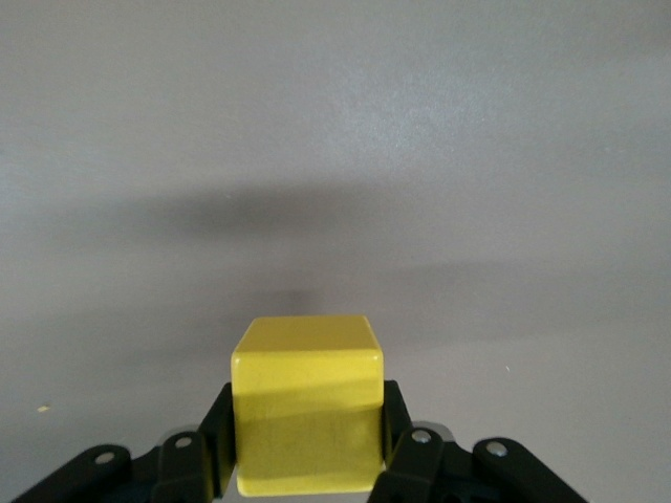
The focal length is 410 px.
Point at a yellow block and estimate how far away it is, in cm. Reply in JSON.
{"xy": [306, 379], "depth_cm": 12.7}
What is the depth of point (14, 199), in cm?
23.8
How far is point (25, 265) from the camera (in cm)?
24.6
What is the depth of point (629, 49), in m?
0.220
